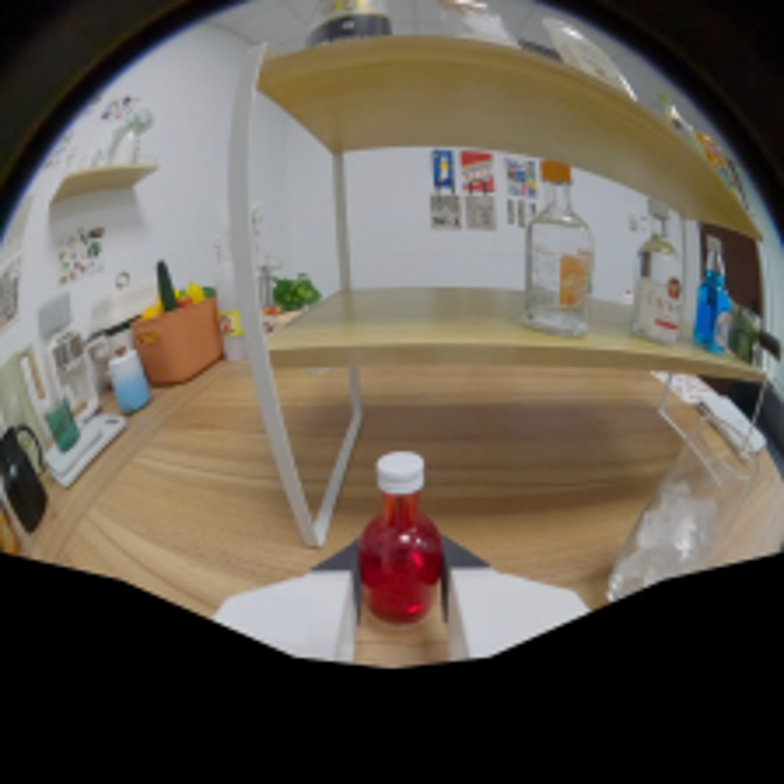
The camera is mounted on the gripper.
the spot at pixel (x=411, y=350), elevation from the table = 6 inches.
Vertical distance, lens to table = 8 inches.
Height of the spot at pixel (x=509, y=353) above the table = 6 inches.
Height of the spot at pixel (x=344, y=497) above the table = 0 inches.
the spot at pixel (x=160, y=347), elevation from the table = 3 inches.
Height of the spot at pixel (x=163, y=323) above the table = 5 inches.
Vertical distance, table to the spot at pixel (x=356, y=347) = 6 inches.
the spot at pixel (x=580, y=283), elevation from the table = 7 inches.
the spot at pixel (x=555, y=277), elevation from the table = 7 inches.
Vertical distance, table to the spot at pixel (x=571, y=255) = 8 inches.
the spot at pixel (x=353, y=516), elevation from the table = 0 inches.
